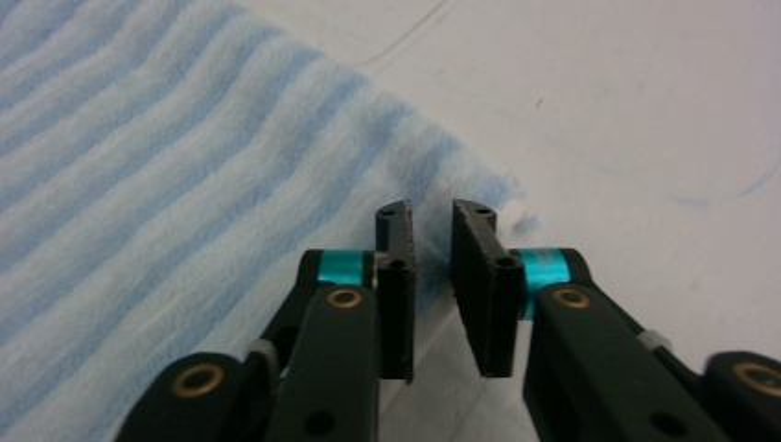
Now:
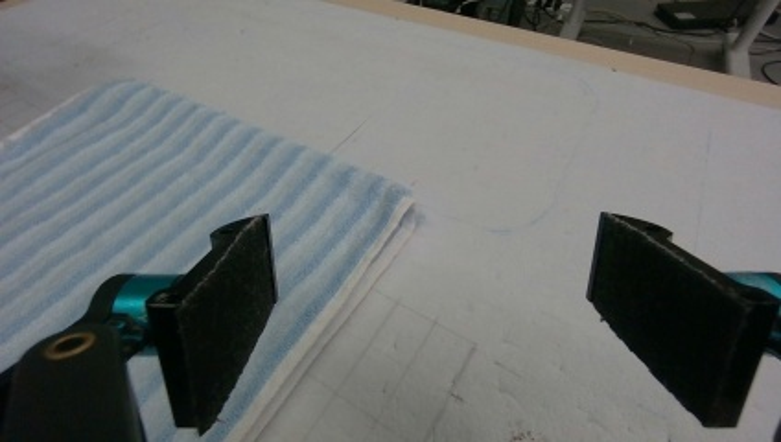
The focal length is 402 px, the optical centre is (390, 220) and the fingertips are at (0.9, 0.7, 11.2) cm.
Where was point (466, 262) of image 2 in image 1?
[638, 253]
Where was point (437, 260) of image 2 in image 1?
[588, 245]
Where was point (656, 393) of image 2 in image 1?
out of view
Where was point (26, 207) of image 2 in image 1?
out of view
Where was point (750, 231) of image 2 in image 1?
out of view
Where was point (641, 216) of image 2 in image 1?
out of view
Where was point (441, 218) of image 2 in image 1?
[589, 170]
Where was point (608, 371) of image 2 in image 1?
out of view
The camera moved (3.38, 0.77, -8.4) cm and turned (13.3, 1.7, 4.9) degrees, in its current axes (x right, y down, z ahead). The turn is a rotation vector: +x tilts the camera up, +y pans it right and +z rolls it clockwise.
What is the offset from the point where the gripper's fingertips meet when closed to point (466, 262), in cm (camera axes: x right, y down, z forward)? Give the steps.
Match in image 1: (638, 253)
Lens distortion: small
Corrected for the turn = (638, 253) rotated by (-13.3, -1.7, -4.9) degrees = (637, 327)
Parallax in x = 637 - 466 = 171 px
Pixels from centre = 637 - 390 = 247 px
Depth = (focal length * move right - pixels from centre * move ahead) / parallax = (402 * 3.38 - 247 * (-8.4)) / 171 = (1358.76 - (-2074.8)) / 171 = 3433.56 / 171 = 20.1 cm
Right of the camera = (x - centre x) * depth / focal length = (466 - 390) * 20.1 / 402 = 3.8 cm
Down from the camera = (y - centre y) * depth / focal length = (262 - 220) * 20.1 / 402 = 2.1 cm
Offset = (right, down, depth) - fingertips = (3.8, 2.1, 20.1) - (0.9, 0.7, 11.2) = (2.9, 1.4, 8.9) cm
Between the fingers? no
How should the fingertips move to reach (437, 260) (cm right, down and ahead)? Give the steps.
Match in image 1: (588, 245)
Lens distortion: small
Corrected for the turn = (588, 245) rotated by (-13.3, -1.7, -4.9) degrees = (586, 323)
Parallax in x = 586 - 437 = 149 px
Pixels from centre = 586 - 390 = 196 px
Depth = (focal length * move right - pixels from centre * move ahead) / parallax = (402 * 3.38 - 196 * (-8.4)) / 149 = (1358.76 - (-1646.4)) / 149 = 3005.16 / 149 = 20.2 cm
Right of the camera = (x - centre x) * depth / focal length = (437 - 390) * 20.2 / 402 = 2.4 cm
Down from the camera = (y - centre y) * depth / focal length = (260 - 220) * 20.2 / 402 = 2.0 cm
Offset = (right, down, depth) - fingertips = (2.4, 2.0, 20.2) - (0.9, 0.7, 11.2) = (1.5, 1.3, 9.0) cm
Between the fingers? no
